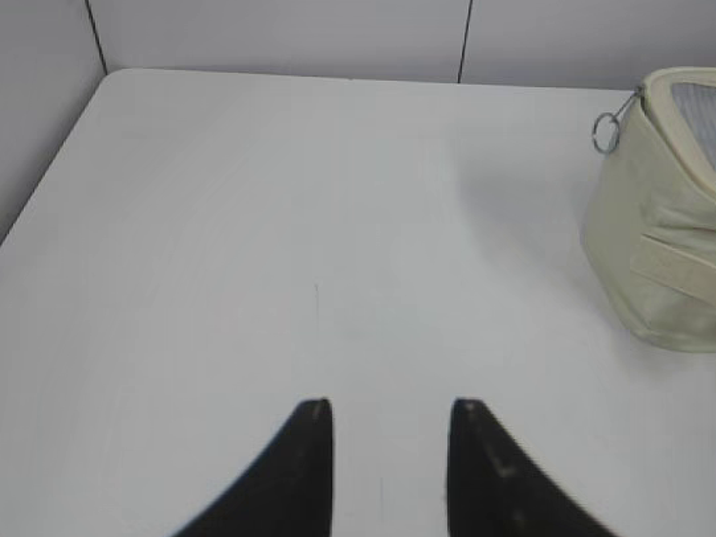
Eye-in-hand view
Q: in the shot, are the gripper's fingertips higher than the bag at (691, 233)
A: no
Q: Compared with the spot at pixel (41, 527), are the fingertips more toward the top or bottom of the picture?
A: top
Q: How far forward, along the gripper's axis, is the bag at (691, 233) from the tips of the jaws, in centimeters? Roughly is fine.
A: 30 cm
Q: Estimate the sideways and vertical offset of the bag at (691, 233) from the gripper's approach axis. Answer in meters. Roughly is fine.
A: right by 0.20 m and down by 0.05 m
